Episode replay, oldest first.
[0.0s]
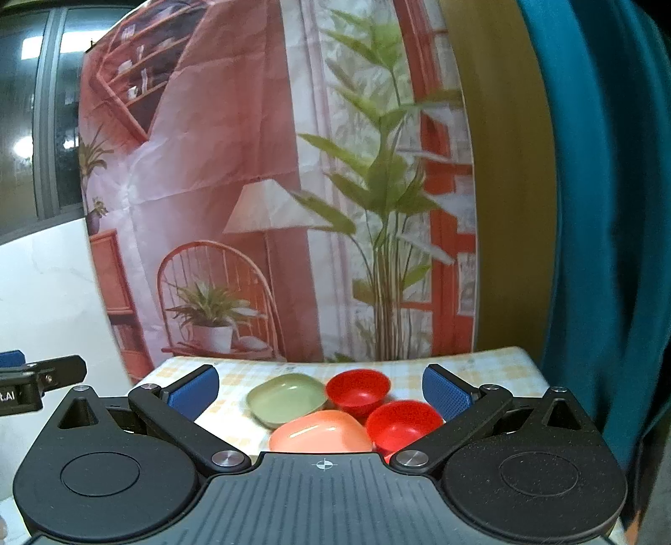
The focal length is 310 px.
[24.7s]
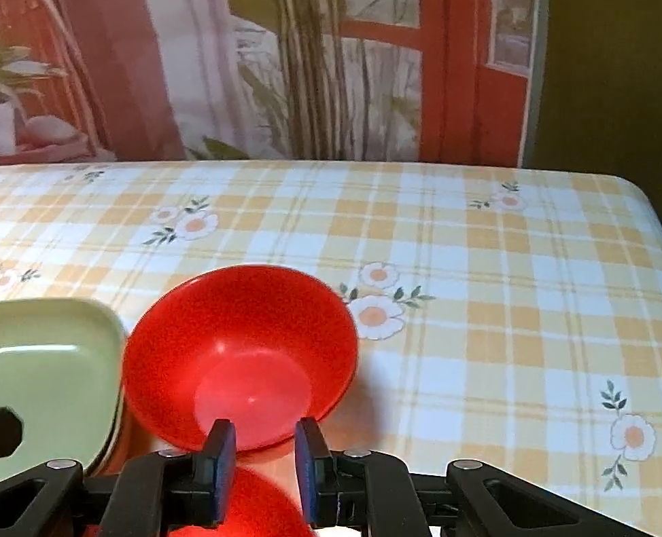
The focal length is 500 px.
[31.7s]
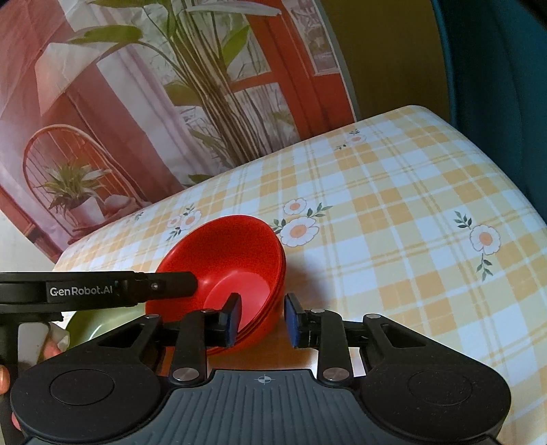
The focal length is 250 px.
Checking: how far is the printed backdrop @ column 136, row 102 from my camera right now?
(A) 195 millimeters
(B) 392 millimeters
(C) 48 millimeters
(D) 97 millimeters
B

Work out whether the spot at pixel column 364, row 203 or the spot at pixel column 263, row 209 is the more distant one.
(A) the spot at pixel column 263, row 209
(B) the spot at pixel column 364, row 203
A

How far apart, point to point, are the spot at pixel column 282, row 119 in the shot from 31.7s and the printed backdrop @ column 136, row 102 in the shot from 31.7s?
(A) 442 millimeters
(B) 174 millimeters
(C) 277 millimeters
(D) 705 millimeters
C

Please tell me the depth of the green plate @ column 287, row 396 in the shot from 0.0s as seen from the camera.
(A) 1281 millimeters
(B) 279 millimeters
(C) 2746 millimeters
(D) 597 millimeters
D

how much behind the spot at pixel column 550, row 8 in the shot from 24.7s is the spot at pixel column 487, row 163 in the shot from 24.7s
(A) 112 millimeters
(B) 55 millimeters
A

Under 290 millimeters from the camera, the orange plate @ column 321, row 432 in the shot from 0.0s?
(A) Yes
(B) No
B

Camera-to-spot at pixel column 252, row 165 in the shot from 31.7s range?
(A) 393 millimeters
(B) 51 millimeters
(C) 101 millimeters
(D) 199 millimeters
A

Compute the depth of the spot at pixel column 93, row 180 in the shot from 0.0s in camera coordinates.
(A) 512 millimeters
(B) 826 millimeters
B

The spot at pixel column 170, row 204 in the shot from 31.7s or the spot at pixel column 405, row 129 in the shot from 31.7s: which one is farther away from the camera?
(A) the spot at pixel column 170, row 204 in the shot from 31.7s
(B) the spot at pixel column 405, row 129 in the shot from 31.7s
A

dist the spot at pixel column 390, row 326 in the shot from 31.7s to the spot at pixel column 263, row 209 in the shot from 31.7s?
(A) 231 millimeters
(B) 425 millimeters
A

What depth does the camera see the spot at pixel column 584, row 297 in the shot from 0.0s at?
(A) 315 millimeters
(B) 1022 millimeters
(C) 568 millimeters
A

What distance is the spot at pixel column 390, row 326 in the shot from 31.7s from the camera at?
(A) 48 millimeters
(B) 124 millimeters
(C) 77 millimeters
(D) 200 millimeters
C

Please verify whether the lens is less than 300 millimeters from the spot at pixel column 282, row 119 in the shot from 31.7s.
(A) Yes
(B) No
B

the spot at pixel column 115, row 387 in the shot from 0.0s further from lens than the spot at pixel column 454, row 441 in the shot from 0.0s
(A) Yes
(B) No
A

